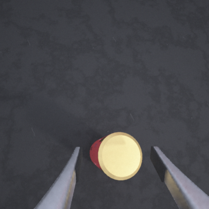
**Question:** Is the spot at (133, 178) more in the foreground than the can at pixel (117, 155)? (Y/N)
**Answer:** N

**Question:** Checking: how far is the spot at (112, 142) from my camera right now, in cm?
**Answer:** 17.1 centimetres or so.

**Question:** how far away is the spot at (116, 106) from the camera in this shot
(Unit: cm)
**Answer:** Its depth is about 32.8 centimetres.

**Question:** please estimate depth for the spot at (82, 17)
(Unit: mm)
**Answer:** Somewhere near 383 millimetres.

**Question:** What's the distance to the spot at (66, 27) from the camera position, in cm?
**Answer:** Its depth is about 36.6 centimetres.

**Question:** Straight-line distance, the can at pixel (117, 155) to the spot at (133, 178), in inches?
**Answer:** About 6.2 inches.

